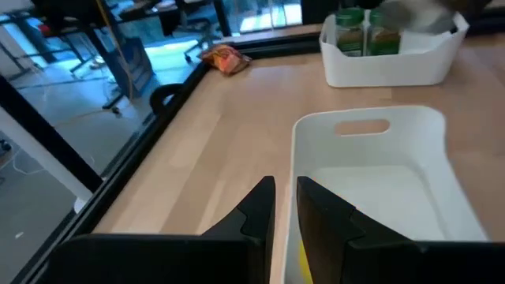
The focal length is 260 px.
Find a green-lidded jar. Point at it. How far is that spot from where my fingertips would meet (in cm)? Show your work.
Where the fingertips would meet: pixel (278, 189), depth ≈ 11.0 cm
Green-lidded jar: pixel (349, 16), depth ≈ 39.0 cm
Ahead = object depth - fingertip depth = 39.0 - 11.0 = 28.0 cm
Right of the fingertips ≈ 13.6 cm
Down from the fingertips ≈ -21.6 cm
Straight-line distance = √(ahead² + right² + down²) = √(28.0² + 13.6² + (-21.6)²) = 37.9 cm
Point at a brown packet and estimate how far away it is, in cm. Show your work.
Position in the image: (222, 56)
Edges: (218, 69), (231, 47)
Size in pixels = √((231 - 218)² + (69 - 47)²) = 26 px
Physical size ≈ 5.9 cm
Depth = focal length × physical size / size in pixels = 260 × 5.9 / 26 = 59.0 cm
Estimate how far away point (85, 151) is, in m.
2.069
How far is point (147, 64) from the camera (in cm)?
276.6
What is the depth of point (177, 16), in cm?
260.9
